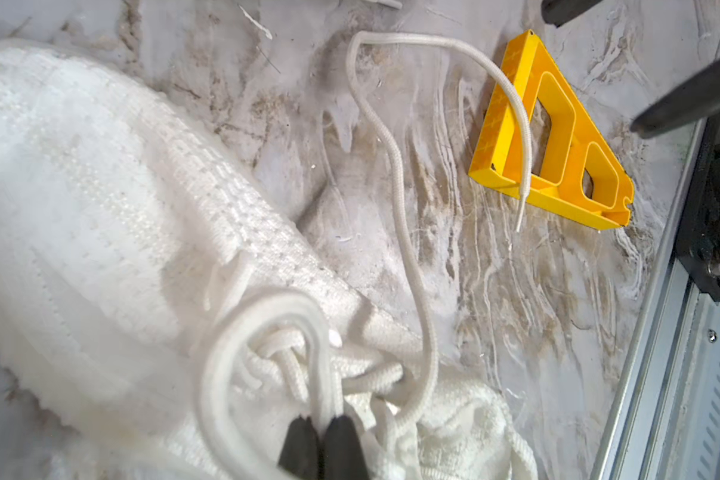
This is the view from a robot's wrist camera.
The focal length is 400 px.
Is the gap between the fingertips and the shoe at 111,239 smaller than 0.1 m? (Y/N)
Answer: Y
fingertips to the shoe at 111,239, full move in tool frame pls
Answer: 0.058 m left, 0.031 m up and 0.034 m forward
